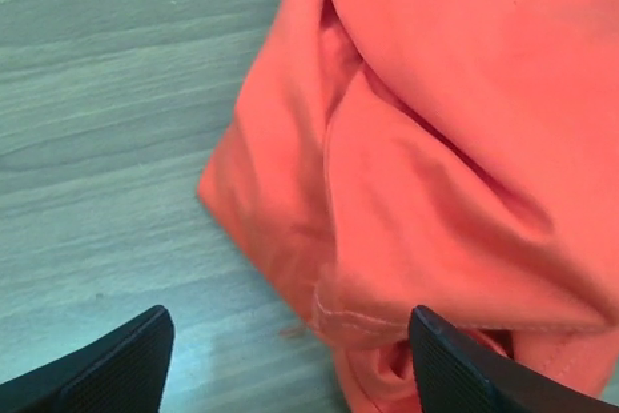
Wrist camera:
[request] How far is the orange cloth located at (x=479, y=133) from where the picture was taken?
[reply] 154 mm.
[request] What direction, left or right, puts the gripper in line with the orange cloth located at (x=479, y=133)?
[reply] Right.
